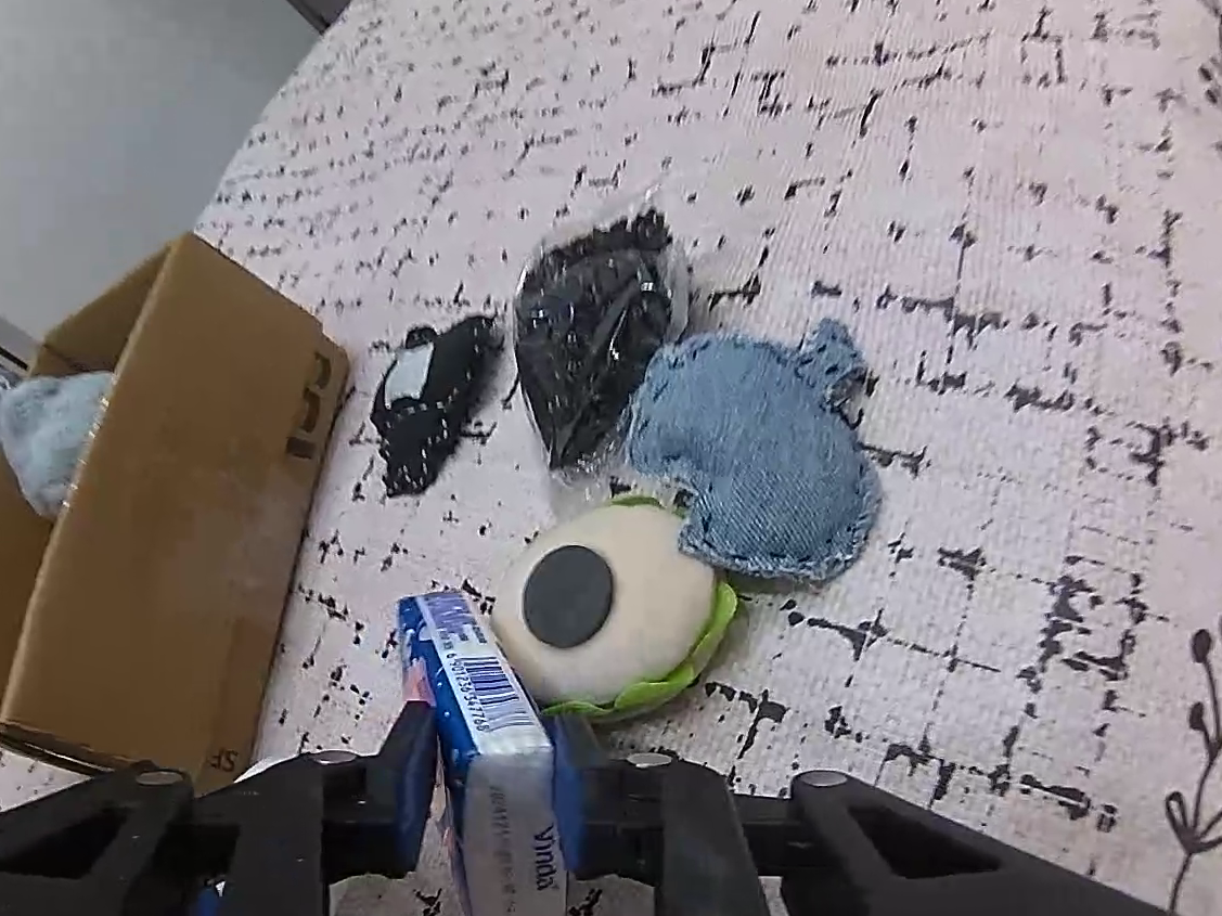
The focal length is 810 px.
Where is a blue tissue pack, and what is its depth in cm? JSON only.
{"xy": [494, 768], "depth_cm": 11.8}
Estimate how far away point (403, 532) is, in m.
0.270
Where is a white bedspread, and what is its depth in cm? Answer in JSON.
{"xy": [850, 84], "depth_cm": 22.3}
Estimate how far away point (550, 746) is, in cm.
11.9
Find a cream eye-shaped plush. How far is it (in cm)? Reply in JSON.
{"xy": [603, 609], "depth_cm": 17.9}
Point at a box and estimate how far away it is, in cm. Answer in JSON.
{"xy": [169, 551], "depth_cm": 25.6}
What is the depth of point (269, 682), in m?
0.285
